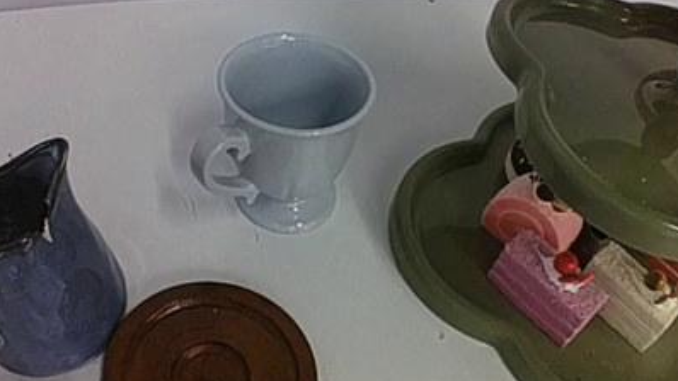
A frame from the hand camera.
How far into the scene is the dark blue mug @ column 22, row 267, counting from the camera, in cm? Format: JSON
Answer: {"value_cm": 20.9}
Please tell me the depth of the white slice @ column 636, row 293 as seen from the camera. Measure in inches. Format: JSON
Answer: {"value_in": 13.0}
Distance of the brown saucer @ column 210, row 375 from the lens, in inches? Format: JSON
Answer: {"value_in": 10.5}
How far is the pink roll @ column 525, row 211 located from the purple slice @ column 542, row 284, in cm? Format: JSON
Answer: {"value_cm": 5.1}
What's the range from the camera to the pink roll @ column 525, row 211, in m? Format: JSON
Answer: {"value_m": 0.356}
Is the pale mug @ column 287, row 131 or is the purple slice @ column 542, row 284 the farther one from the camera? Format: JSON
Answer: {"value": "purple slice"}
